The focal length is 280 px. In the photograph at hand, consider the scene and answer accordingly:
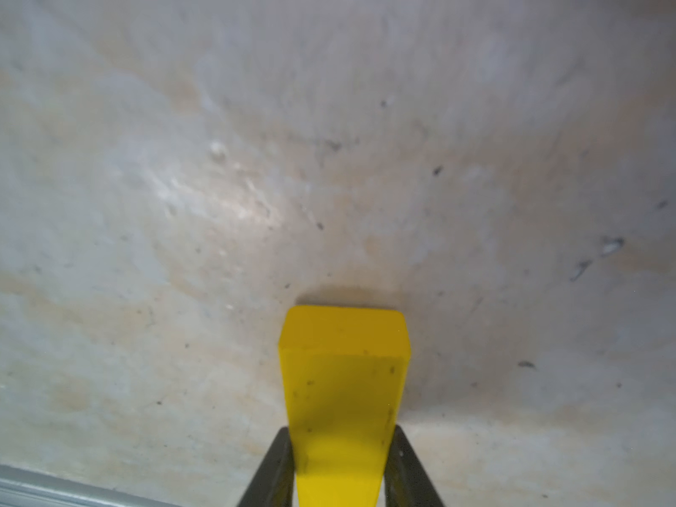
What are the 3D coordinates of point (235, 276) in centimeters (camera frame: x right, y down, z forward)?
(-2.5, 0.5, 6.9)

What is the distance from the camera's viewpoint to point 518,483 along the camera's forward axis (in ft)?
0.36

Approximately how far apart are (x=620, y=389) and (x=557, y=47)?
0.09 metres

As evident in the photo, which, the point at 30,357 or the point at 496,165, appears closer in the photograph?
the point at 496,165

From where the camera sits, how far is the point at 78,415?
0.11 metres

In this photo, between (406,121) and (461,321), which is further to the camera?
(461,321)

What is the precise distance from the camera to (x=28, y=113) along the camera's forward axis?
0.176 ft

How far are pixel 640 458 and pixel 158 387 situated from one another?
0.550 feet

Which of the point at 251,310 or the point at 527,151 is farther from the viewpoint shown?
the point at 251,310

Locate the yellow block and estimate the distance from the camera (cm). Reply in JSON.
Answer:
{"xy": [342, 351], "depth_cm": 6.1}

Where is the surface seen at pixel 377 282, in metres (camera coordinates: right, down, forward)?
(0.009, 0.006, 0.066)

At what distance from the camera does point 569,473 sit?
0.10 metres

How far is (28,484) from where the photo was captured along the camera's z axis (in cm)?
15.0

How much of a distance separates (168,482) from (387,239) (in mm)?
166

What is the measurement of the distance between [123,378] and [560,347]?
13.3 cm

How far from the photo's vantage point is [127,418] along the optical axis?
0.358 ft

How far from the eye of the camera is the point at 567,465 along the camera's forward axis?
0.10 meters

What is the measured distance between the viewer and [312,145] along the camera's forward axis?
0.05 m
